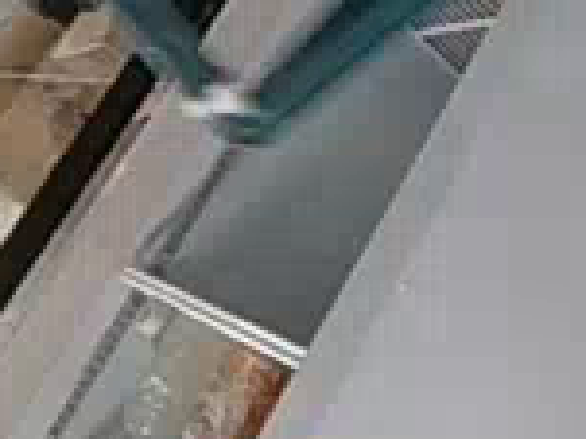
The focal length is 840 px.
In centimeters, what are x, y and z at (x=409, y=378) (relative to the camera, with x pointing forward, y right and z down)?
(45.4, 5.8, 8.1)

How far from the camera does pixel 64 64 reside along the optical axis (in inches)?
36.41

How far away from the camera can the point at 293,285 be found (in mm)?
1028

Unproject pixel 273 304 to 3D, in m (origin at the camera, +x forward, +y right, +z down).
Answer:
(1.017, -0.026, 0.098)

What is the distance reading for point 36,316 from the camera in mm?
872

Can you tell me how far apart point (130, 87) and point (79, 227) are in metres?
0.16

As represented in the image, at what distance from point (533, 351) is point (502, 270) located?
0.05m

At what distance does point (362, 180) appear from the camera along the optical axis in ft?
3.50

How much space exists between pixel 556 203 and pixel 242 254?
537 mm

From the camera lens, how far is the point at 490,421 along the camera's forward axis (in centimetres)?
48.3

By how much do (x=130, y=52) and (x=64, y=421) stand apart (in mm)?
412

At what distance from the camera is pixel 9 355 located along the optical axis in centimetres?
86.4

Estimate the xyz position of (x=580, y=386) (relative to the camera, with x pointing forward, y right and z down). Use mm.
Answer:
(515, 163, 94)

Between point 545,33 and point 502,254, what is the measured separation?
129mm

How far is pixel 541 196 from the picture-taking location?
19.35 inches

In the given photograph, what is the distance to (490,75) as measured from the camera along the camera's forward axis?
48.9 centimetres

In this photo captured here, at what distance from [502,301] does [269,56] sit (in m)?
0.58

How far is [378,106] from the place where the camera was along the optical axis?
1.07m
